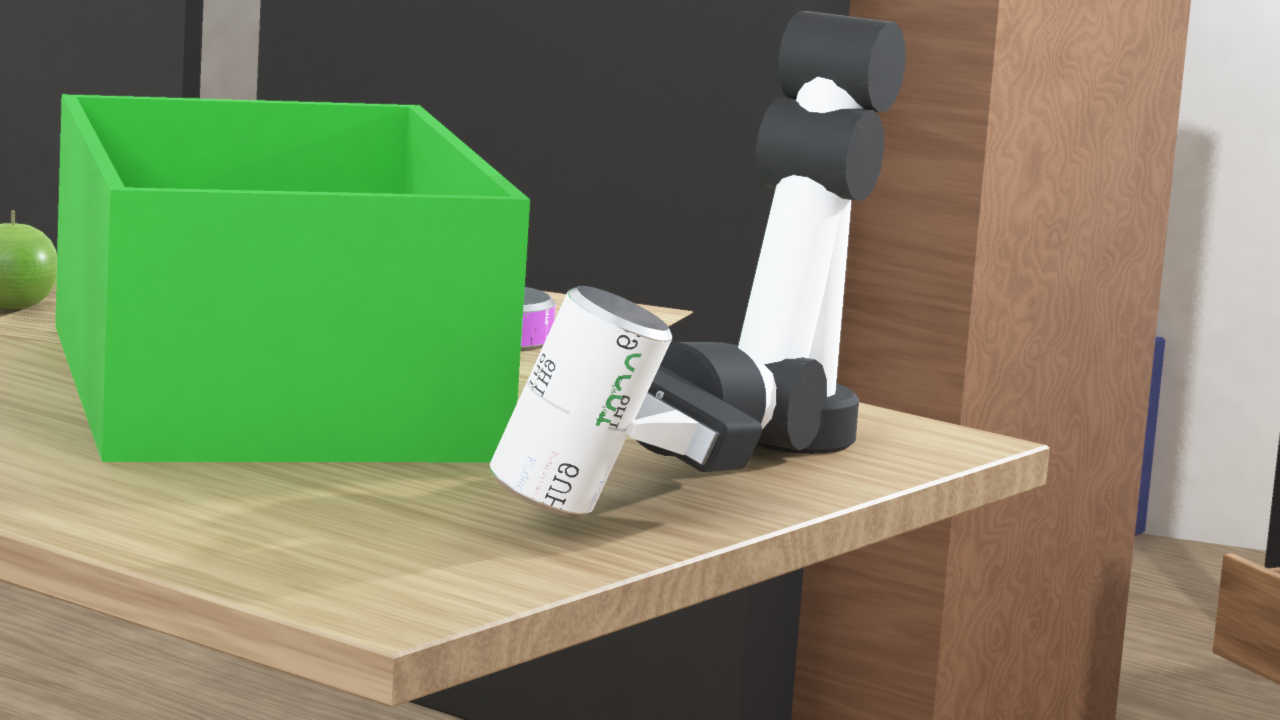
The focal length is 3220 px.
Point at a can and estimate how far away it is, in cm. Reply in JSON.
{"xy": [580, 401], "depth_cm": 184.3}
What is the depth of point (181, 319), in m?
1.975
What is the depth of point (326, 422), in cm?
201.3
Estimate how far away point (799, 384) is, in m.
2.079
